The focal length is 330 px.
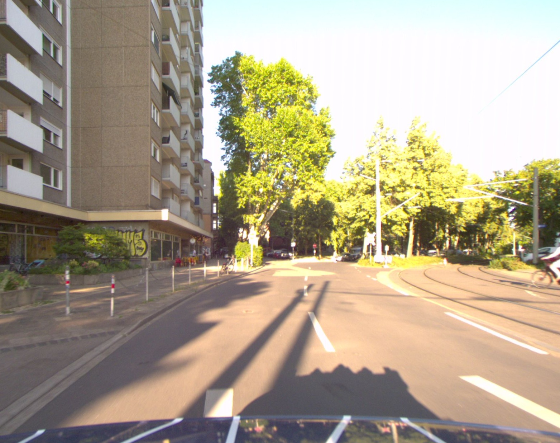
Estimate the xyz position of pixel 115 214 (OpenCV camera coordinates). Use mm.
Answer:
(-11184, -492, 20839)

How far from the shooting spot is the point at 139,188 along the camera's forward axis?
2148 centimetres

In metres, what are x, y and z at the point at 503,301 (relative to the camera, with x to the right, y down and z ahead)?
(6.57, 2.46, 10.58)

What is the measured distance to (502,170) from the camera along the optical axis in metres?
45.4

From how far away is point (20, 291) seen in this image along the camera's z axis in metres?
7.38

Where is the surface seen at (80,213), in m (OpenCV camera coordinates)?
(-12.99, -0.57, 19.70)

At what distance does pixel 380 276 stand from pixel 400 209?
1989cm

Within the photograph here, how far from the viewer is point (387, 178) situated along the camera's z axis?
3716 centimetres

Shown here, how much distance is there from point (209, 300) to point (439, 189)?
1366 inches

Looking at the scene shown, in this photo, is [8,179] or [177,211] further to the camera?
[177,211]

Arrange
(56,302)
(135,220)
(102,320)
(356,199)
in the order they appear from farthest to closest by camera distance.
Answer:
(356,199)
(135,220)
(56,302)
(102,320)

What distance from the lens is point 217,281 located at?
16077mm

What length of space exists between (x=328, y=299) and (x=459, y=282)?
30.7 feet

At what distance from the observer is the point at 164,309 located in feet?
28.0

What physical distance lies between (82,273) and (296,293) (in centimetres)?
858

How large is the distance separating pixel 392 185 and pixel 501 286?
22393 millimetres

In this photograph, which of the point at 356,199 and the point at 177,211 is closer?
the point at 177,211

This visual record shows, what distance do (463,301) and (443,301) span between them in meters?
0.51

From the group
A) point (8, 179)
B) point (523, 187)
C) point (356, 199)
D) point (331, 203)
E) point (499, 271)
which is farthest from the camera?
point (331, 203)

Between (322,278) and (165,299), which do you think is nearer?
(165,299)

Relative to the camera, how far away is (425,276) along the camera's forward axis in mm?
20837

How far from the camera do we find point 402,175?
37.1 meters

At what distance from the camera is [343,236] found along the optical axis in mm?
63306
